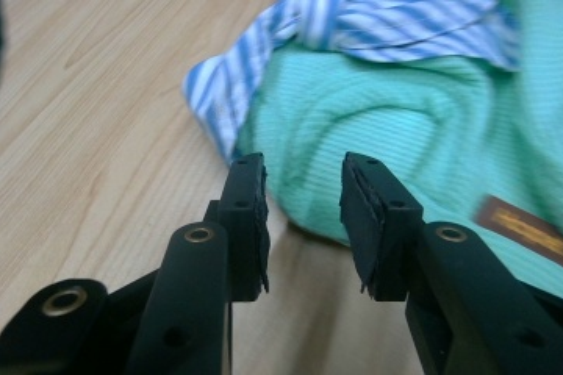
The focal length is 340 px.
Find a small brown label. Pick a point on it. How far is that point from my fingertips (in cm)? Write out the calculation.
Where the fingertips would meet: pixel (310, 193), depth ≈ 11.2 cm
Small brown label: pixel (529, 230), depth ≈ 10.3 cm
Ahead = object depth − fingertip depth = 10.3 − 11.2 = -0.9 cm
Right of the fingertips ≈ 6.7 cm
Down from the fingertips ≈ 1.1 cm
Straight-line distance = √(ahead² + right² + down²) = √((-0.9)² + 6.7² + 1.1²) = 6.8 cm
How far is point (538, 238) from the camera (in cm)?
10.3
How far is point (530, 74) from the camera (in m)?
0.127
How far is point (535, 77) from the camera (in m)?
0.126
